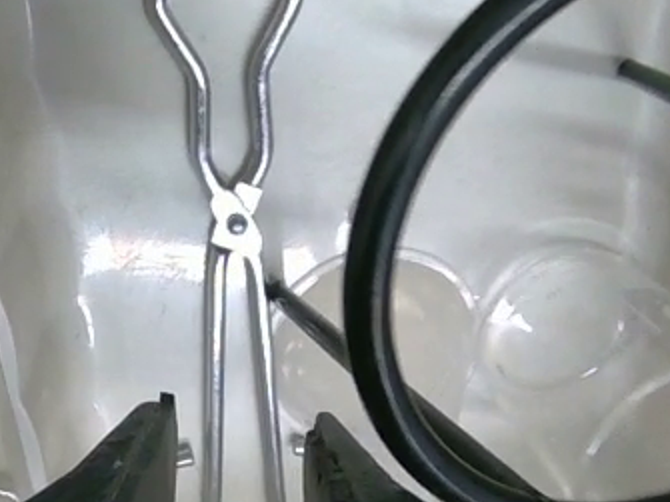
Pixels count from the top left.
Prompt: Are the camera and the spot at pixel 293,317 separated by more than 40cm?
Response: No

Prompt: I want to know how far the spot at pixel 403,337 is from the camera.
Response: About 24.6cm

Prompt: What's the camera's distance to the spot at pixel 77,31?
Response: About 19.3cm

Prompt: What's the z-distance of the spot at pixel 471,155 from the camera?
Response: About 22.9cm

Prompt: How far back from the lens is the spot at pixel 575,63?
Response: About 22.5cm

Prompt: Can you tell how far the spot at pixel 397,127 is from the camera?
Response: About 9.3cm

